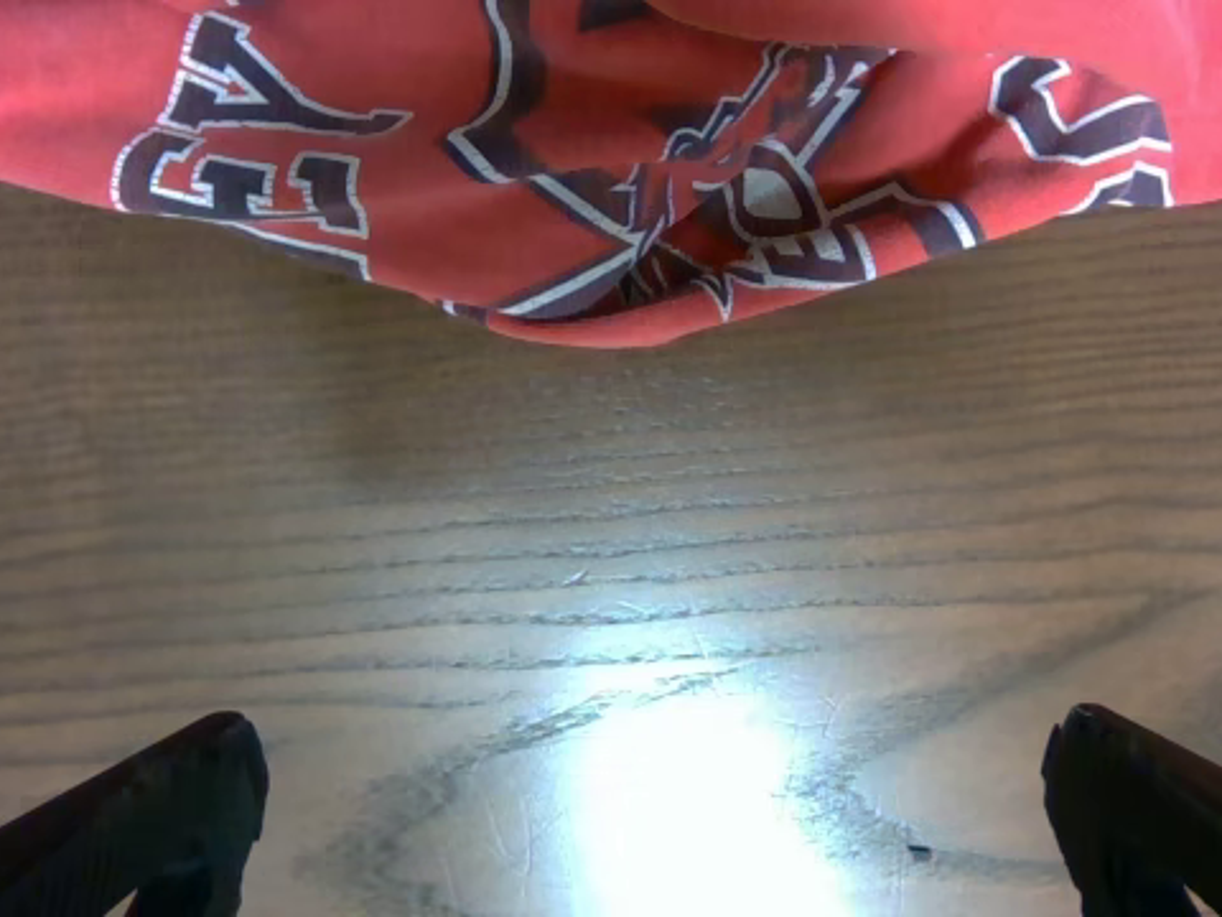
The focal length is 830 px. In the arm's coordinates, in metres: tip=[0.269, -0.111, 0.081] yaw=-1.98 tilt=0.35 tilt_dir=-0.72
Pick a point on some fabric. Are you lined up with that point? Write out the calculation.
Fabric: pixel (614, 169)
Spot straight below the gripper: (609, 561)
Error right in the picture ≈ 0.000 m
Error up in the picture ≈ 0.082 m
Picture right, in the arm's axes = (cos(yaw), sin(yaw)) = (cos(-1.98), sin(-1.98)) = (-0.398, -0.917)
Picture up, in the arm's axes = (-sin(yaw), cos(yaw)) = (0.917, -0.398)
Move = error right × picture right + error up × picture up = 0.000 × (-0.398, -0.917) + 0.082 × (0.917, -0.398) = (0.075, -0.033) m
Goal = tip + move = (0.269, -0.111) + (0.075, -0.033) = (0.344, -0.144) m
Distance to move = √(0.075² + (-0.033)²) = 0.082 m
Lined up (within 0.02 m)? 0.082 ≥ 0.02, so no
